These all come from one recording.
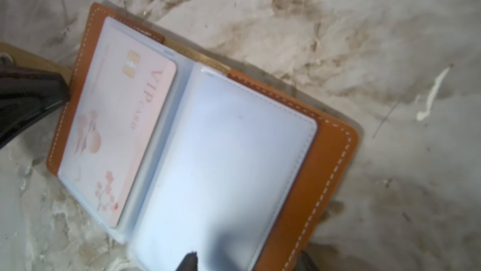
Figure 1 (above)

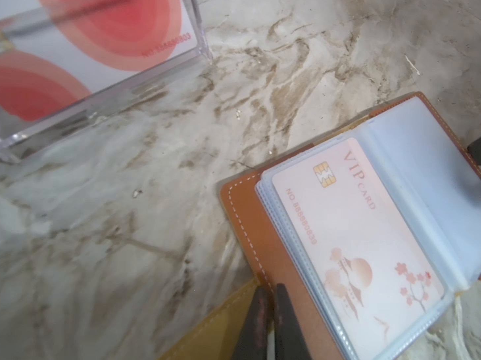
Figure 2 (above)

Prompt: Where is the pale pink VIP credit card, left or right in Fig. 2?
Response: right

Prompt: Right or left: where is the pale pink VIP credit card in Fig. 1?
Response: left

